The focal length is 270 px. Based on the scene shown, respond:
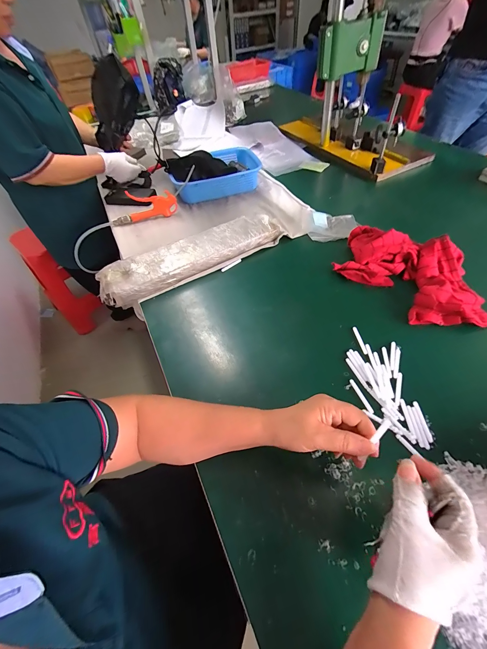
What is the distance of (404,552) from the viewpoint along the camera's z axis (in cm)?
22.2

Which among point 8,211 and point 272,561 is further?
point 8,211

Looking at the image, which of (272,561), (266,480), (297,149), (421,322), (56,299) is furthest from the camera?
(56,299)

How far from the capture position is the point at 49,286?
1.48 m

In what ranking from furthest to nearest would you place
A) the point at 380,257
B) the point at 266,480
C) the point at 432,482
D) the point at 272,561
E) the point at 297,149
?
the point at 297,149 > the point at 380,257 > the point at 266,480 > the point at 272,561 > the point at 432,482

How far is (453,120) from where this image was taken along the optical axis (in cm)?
119.7

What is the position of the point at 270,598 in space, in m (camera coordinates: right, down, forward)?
(0.030, 0.307, 0.298)

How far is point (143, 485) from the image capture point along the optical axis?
0.49 meters

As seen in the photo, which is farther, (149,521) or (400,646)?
(149,521)

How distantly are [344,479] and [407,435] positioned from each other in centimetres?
11.4

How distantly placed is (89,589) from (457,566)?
299 mm

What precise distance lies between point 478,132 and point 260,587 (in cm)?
189.5

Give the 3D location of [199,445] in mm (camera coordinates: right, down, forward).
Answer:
(-58, 156, 345)

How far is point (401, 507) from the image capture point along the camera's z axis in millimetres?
242

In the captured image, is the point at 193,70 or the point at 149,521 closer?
the point at 149,521

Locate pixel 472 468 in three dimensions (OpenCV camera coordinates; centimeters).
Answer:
(30.3, 19.1, 35.3)

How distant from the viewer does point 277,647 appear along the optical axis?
273 mm

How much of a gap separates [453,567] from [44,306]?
1.89 meters

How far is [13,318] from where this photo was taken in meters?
1.52

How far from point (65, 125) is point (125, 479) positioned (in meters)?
0.89

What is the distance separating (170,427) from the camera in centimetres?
34.9

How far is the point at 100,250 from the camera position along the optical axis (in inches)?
33.98

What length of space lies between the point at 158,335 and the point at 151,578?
38.4 centimetres
